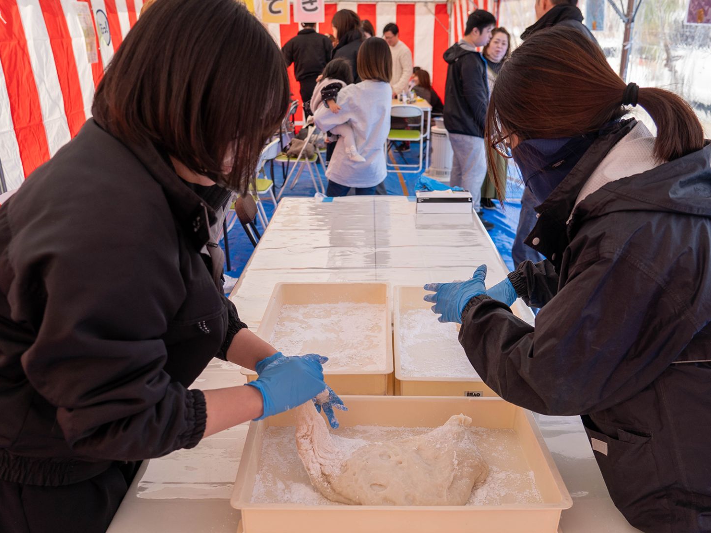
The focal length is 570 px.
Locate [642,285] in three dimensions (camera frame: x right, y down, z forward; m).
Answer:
(0.47, 0.03, 0.91)

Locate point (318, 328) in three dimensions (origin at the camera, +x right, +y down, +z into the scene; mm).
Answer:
(-118, 201, 1851)

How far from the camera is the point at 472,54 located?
196 inches

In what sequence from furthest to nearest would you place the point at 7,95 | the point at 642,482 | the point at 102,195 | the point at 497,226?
the point at 497,226
the point at 7,95
the point at 642,482
the point at 102,195

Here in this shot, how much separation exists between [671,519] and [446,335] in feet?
2.80

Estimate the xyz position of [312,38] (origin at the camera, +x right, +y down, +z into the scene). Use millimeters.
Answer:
(-540, -2885, 7223)

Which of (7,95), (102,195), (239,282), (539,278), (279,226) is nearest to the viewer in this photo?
(102,195)

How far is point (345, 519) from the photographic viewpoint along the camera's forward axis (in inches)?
40.1

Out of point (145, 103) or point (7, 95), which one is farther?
point (7, 95)

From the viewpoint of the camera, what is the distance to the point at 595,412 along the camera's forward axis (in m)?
1.09

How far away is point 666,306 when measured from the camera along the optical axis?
92cm

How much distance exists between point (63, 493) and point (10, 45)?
4.44 m

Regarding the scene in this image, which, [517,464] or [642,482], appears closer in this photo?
[642,482]

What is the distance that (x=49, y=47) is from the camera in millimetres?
4905

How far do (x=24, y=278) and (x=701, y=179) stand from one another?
1.08m

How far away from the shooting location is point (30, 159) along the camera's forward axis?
4.74m

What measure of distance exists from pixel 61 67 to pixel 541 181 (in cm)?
516

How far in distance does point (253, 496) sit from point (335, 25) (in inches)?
232

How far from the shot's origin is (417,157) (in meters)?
9.16

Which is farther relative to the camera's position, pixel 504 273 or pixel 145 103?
pixel 504 273

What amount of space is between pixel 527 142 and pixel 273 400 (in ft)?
2.41

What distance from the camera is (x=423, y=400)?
4.50ft

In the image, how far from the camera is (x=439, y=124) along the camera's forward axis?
7.49 meters
